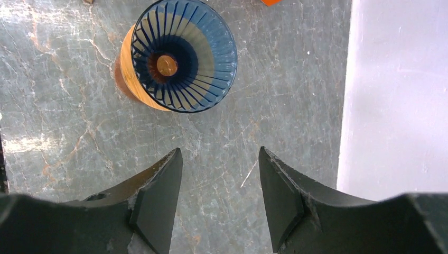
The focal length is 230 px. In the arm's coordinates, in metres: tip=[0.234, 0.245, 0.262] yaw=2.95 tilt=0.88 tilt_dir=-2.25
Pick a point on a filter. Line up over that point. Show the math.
Filter: pixel (182, 45)
Spot straight below the gripper: (143, 119)
Error right in the image ≈ 0.016 m
Error up in the image ≈ 0.091 m
Image right, in the arm's axes = (cos(yaw), sin(yaw)) = (cos(2.95), sin(2.95)) = (-0.982, 0.190)
Image up, in the arm's axes = (-sin(yaw), cos(yaw)) = (-0.190, -0.982)
Move = error right × image right + error up × image up = 0.016 × (-0.982, 0.190) + 0.091 × (-0.190, -0.982) = (-0.033, -0.086) m
New position = tip + move = (0.234, 0.245) + (-0.033, -0.086) = (0.201, 0.159) m
Length of the move = √((-0.033)² + (-0.086)²) = 0.092 m
Lined up before moving (within 0.02 m)? 0.092 ≥ 0.02, so no
